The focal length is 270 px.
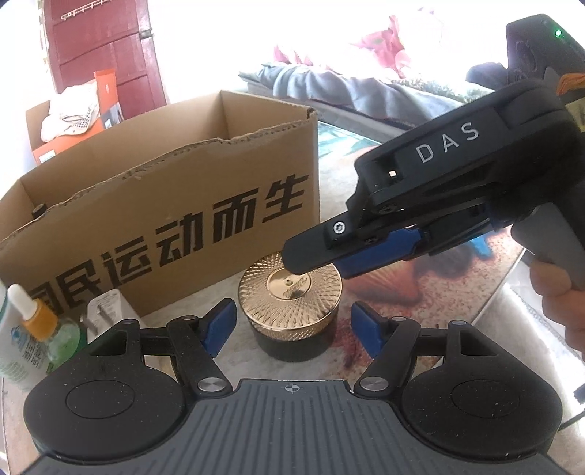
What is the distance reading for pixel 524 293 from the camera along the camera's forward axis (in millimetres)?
164

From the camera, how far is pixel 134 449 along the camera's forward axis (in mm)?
34

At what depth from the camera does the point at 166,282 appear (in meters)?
0.177

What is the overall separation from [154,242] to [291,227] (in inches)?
4.05

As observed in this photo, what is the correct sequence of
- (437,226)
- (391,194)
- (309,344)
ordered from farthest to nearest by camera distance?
(309,344) → (437,226) → (391,194)

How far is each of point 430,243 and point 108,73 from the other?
59.24 inches

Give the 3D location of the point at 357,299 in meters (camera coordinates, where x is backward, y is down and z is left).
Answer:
(-0.184, 0.040, -0.044)

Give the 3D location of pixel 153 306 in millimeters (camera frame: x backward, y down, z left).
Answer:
(-181, 48, 105)

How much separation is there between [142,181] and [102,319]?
8.3 cm

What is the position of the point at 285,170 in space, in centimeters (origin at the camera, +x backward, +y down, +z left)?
(-17.7, -4.7, 0.5)

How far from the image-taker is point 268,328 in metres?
0.129

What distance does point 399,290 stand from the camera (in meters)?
0.186

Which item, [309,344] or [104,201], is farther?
[309,344]

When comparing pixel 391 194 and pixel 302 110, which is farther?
pixel 302 110

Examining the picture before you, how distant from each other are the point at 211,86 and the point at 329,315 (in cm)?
203.5

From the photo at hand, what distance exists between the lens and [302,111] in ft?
0.570

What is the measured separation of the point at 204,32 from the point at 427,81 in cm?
173.9

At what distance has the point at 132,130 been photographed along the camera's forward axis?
0.272 meters

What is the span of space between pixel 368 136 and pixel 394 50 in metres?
0.446

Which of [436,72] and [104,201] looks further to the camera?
[436,72]

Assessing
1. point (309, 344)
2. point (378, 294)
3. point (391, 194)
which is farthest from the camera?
point (378, 294)

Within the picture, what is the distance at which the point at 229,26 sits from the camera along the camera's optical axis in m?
1.463

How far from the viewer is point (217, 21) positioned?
55.09 inches
